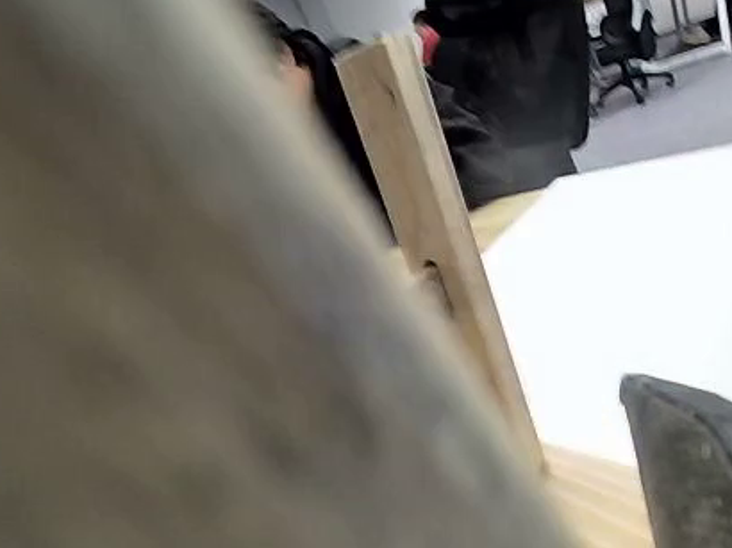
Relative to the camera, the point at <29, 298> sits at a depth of 5 cm.
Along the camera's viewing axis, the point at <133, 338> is 5 cm out.
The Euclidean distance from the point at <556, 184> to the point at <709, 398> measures 67 cm.
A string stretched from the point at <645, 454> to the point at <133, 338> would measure 7 cm.
